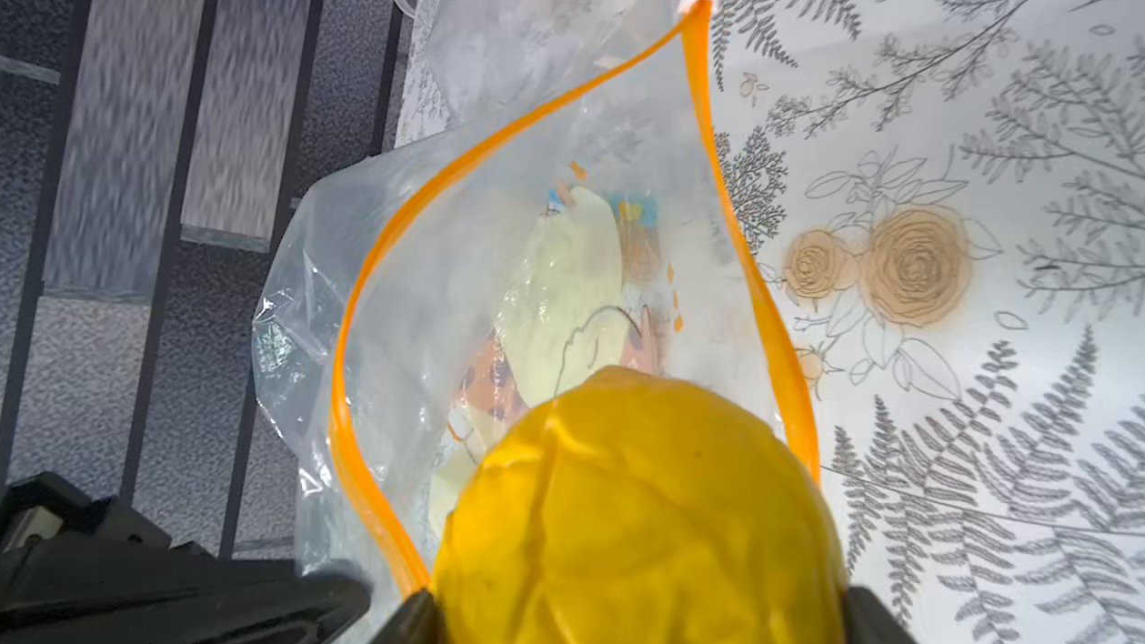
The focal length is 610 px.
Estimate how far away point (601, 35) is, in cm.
39.2
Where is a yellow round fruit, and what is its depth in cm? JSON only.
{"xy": [637, 571], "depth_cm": 7.7}
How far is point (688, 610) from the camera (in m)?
0.07
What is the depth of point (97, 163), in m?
0.57
